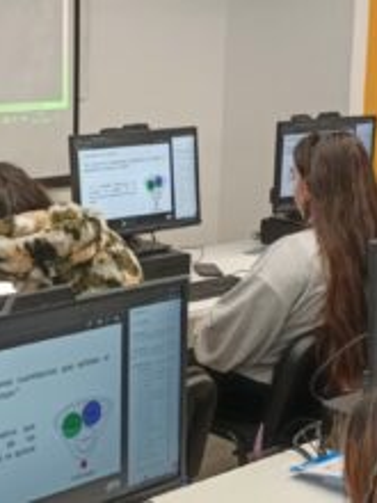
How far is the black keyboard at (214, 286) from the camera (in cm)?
399.8
